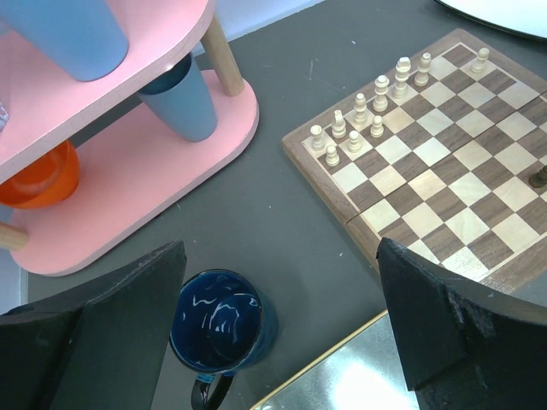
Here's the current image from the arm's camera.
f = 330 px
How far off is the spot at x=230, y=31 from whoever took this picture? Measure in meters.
0.579 m.
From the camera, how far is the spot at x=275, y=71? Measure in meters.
0.515 m.
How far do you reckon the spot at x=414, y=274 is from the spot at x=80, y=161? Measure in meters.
0.512 m.
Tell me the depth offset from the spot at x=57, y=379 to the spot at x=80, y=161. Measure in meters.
0.418 m.
